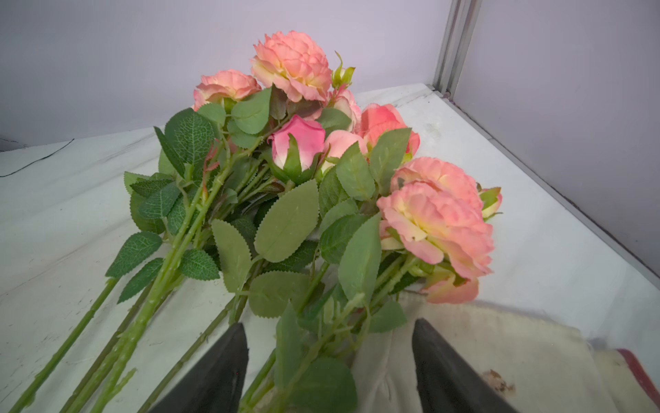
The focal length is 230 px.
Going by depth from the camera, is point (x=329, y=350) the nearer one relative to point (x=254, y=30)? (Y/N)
Y.
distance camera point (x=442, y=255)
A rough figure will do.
Approximately 0.13 m.
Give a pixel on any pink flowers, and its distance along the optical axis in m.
(x=435, y=222), 0.13 m
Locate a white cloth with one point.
(x=464, y=343)
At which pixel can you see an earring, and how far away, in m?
No earring visible.
